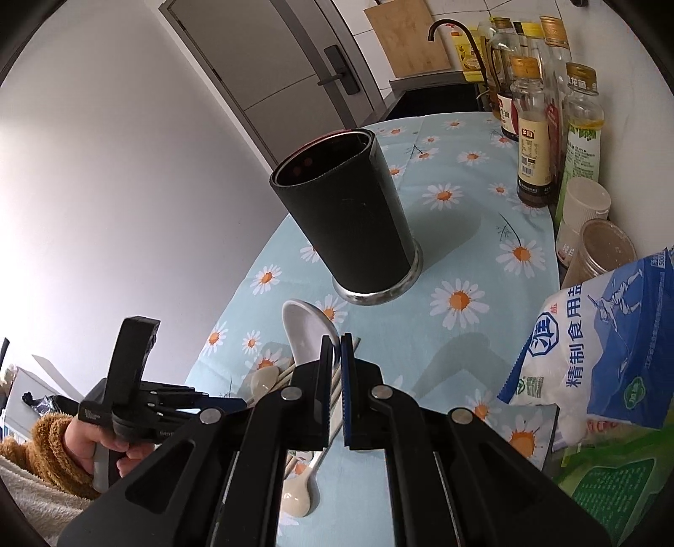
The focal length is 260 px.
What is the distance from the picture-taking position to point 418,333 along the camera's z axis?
24.8 cm

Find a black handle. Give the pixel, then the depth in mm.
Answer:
[337,69], 919 mm

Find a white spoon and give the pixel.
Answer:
(306, 332)

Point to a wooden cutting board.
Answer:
(407, 38)

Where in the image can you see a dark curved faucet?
[474, 48]

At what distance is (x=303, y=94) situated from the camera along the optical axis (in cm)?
111.6

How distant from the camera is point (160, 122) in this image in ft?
3.30

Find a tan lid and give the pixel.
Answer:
(606, 248)

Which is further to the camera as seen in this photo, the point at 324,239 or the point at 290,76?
the point at 290,76

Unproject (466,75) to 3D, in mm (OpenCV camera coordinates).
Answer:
(517, -799, 674)

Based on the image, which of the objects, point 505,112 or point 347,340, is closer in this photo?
point 347,340

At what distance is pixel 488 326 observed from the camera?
217 mm

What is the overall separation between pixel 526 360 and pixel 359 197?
20.2 centimetres

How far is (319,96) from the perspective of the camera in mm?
1104

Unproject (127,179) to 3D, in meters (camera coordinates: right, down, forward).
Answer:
(-1.068, -0.518, 0.942)

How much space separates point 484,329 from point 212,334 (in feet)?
1.27

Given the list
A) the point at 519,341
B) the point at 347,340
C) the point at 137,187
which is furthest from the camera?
the point at 137,187

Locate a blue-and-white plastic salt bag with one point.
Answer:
(597, 349)

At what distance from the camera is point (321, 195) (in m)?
0.20

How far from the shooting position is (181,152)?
1.17 meters

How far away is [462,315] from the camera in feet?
0.78

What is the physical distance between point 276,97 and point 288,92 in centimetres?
8.8

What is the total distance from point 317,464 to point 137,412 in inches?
6.75
